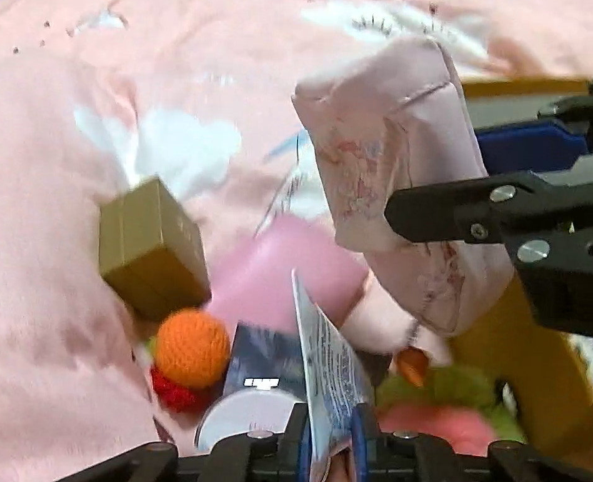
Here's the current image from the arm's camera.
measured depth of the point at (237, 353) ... 25 cm
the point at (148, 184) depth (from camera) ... 27 cm
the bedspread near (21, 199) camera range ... 21 cm
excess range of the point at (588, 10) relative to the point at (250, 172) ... 39 cm
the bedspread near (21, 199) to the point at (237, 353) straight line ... 14 cm
